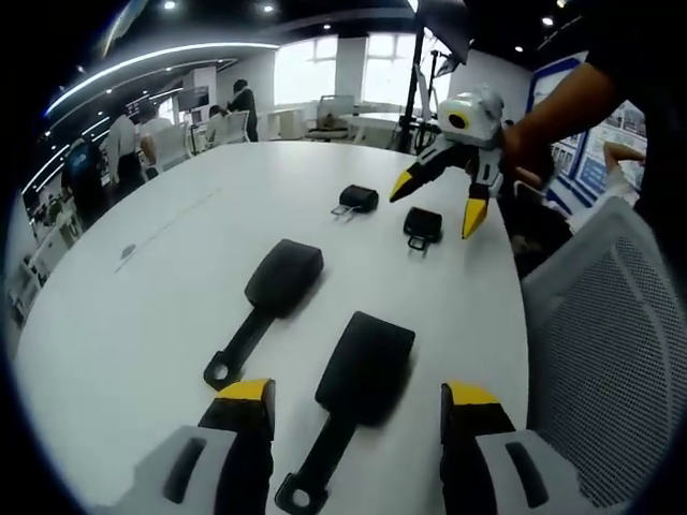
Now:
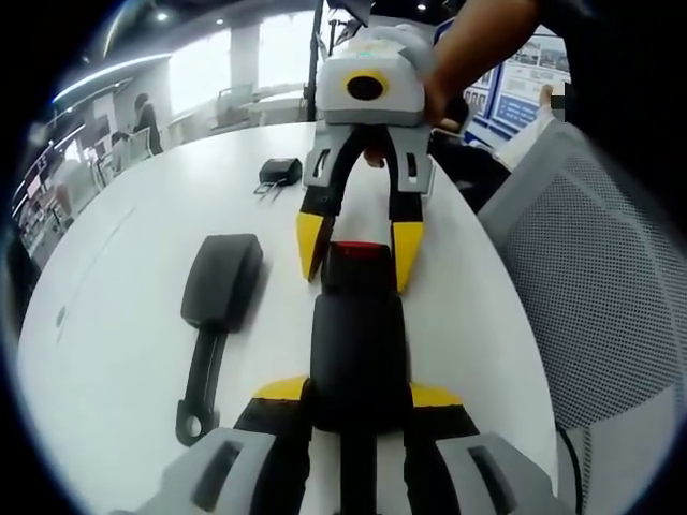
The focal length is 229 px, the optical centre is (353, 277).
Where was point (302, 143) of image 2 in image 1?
[386, 172]
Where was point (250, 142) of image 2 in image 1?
[341, 158]
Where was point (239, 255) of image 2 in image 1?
[304, 261]
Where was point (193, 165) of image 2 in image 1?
[284, 164]
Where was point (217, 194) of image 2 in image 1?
[300, 201]
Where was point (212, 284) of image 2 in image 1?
[276, 277]
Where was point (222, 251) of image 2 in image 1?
[291, 254]
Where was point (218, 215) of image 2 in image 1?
[296, 220]
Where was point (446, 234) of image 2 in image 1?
[485, 292]
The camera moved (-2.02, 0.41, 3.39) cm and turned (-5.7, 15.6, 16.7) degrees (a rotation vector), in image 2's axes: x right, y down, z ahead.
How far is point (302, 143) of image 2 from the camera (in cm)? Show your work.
In image 1: (386, 172)
Lens distortion: too large to triangulate
Depth by eye ~ 41.8 cm
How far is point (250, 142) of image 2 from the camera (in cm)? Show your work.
In image 1: (341, 158)
Lens distortion: too large to triangulate
Depth by eye ~ 43.8 cm
